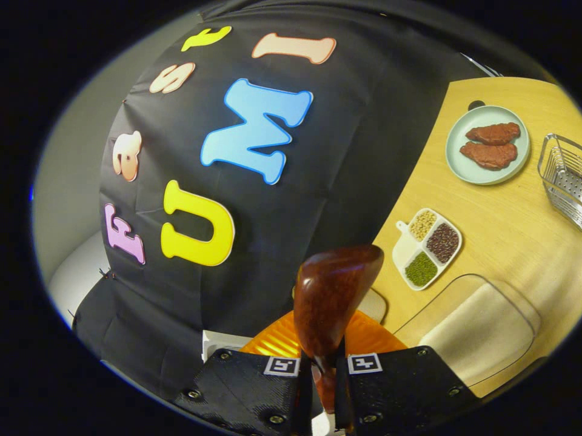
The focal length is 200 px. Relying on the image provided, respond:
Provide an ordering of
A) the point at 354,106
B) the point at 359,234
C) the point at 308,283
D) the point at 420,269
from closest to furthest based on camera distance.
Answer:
the point at 308,283 < the point at 420,269 < the point at 354,106 < the point at 359,234

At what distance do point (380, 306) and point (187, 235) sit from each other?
0.70 meters

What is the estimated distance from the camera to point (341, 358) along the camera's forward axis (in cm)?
6.4

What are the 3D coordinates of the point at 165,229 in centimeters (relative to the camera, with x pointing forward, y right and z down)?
(68.4, -52.2, 5.1)

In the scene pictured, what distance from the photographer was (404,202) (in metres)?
0.47

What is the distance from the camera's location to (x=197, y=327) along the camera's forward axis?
31.63 inches

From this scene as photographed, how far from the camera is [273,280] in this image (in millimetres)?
710

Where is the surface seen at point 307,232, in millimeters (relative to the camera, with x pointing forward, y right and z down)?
(636, 54, 55)

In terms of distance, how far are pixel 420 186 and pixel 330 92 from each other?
16.04 inches

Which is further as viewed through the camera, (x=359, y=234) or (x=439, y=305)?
(x=359, y=234)

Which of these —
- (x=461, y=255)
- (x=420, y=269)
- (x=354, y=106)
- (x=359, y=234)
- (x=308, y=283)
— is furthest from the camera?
(x=359, y=234)

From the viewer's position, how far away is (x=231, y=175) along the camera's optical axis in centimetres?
60.4

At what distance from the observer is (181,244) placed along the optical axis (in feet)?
2.28

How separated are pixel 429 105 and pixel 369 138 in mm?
266

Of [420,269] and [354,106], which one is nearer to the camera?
[420,269]

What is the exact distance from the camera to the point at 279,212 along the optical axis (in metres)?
0.63

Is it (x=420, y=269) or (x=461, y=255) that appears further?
(x=420, y=269)

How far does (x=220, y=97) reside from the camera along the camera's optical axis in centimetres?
51.5

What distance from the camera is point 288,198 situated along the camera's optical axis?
607mm

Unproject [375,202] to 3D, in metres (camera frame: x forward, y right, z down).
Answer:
(0.573, 0.264, -0.056)

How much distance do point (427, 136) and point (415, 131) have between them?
0.154ft

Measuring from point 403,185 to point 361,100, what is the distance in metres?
0.33

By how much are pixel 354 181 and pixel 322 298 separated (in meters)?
0.55
